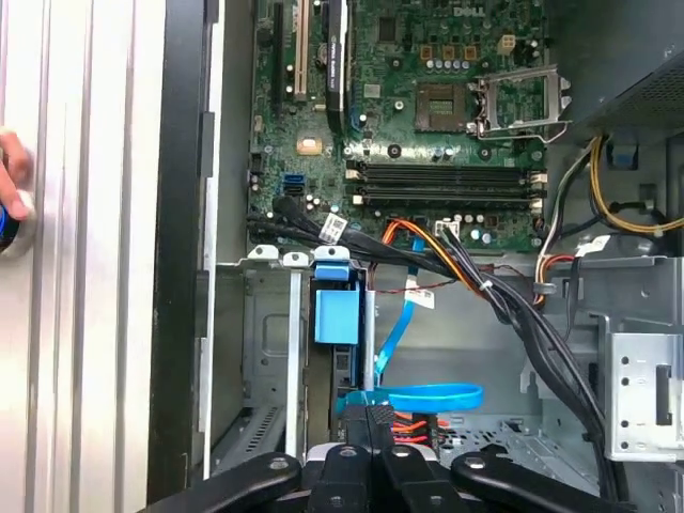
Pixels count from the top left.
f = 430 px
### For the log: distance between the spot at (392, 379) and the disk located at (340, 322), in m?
I get 0.175 metres.

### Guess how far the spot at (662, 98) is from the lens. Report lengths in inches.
That's 10.5 inches.

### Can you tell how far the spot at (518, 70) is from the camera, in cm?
Somewhere near 35.0 centimetres.

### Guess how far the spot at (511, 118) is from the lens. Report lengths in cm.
I'd estimate 34.9 centimetres.

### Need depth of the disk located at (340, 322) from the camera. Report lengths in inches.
8.2 inches, roughly.

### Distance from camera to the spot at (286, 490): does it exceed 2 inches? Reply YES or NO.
YES

